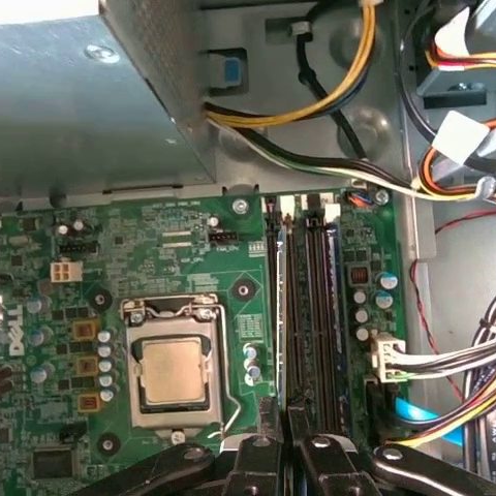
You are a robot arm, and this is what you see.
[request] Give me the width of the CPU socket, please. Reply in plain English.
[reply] Approximately 47 mm.
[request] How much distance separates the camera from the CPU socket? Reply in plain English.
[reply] Around 208 mm.
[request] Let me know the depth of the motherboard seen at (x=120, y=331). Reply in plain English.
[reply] That's 210 mm.
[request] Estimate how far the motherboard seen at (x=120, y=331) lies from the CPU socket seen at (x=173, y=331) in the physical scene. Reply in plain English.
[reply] Best guess: 28 mm.
